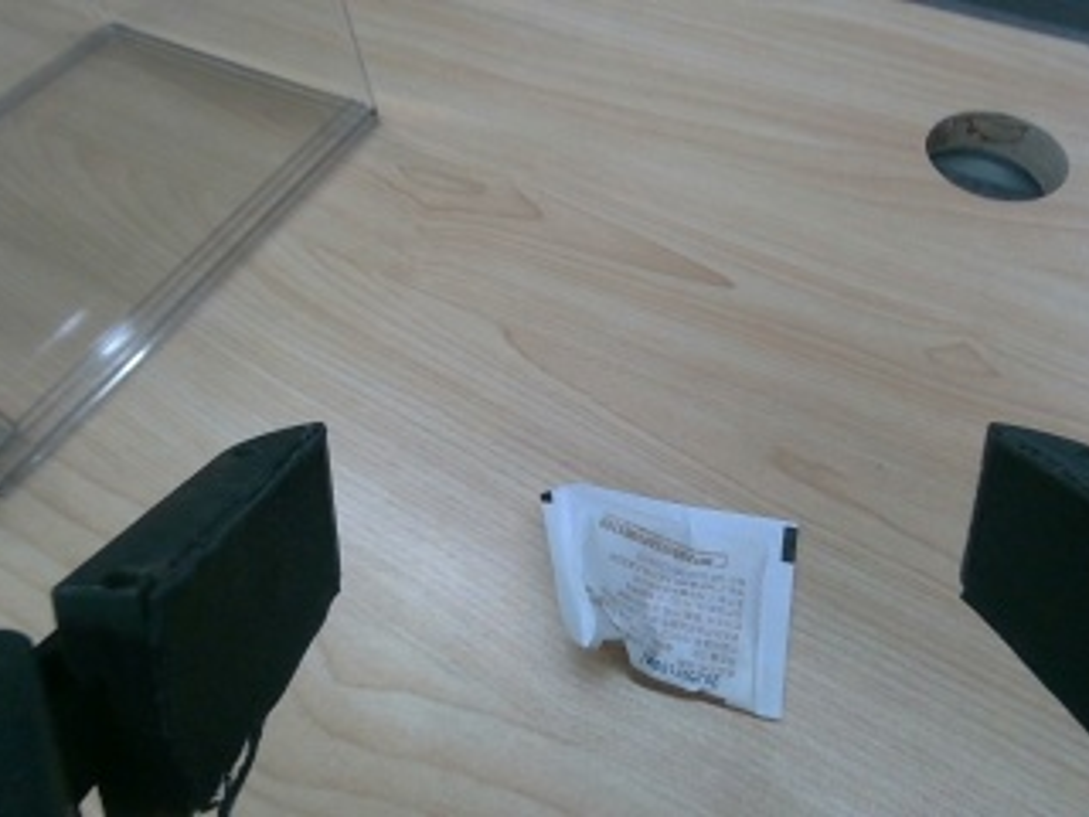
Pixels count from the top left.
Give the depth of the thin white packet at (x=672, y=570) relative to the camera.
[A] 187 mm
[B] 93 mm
A
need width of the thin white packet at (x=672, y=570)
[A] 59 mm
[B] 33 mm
A
